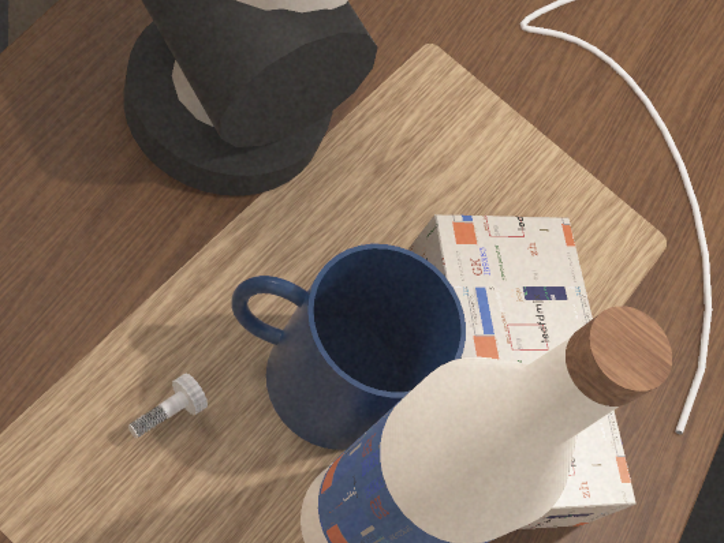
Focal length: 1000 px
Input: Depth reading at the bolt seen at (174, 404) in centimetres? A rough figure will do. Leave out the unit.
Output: 58
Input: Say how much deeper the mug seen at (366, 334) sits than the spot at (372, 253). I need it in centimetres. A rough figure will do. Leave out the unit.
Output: 9
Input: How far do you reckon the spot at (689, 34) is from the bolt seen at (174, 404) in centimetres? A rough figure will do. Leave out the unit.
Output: 55
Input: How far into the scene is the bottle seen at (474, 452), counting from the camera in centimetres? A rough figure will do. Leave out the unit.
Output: 40
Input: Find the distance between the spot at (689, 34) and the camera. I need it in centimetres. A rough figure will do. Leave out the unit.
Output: 86
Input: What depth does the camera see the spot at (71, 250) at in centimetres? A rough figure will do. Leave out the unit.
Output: 62
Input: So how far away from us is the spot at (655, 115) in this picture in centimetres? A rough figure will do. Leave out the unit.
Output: 80
